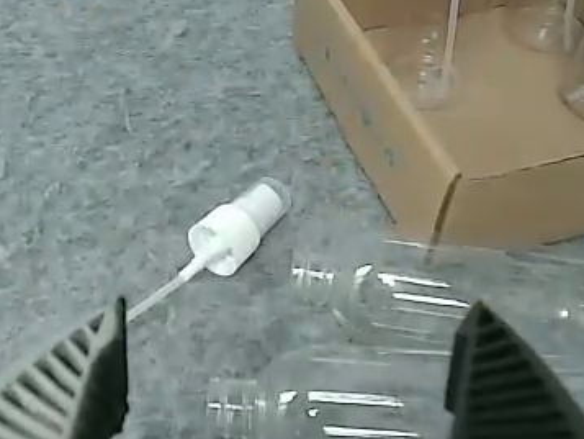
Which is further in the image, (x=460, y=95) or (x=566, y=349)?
(x=460, y=95)

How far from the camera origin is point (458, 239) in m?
0.285

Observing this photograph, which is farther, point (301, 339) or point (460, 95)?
point (460, 95)

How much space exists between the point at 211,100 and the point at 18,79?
95 millimetres

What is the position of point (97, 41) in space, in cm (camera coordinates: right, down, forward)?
(-9.8, -9.0, 36.2)

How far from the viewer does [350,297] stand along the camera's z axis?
0.276 m

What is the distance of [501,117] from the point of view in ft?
1.190

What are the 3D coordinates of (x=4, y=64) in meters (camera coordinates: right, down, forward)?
(-0.141, -0.076, 0.348)

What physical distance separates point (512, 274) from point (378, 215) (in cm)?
5.5

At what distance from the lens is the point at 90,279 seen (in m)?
0.271

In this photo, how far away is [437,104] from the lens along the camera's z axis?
1.200 ft

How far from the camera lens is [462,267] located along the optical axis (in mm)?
289

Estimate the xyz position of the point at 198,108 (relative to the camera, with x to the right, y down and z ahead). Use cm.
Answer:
(-4.3, -5.1, 33.5)

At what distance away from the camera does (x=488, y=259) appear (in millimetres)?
292

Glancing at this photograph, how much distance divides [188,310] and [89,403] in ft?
0.533

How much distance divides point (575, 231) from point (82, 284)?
0.623 ft

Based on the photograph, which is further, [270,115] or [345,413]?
[270,115]

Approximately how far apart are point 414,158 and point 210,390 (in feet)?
0.372

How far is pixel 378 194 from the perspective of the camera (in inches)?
12.36

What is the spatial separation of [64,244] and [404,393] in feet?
0.450

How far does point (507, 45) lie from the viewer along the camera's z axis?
398 mm
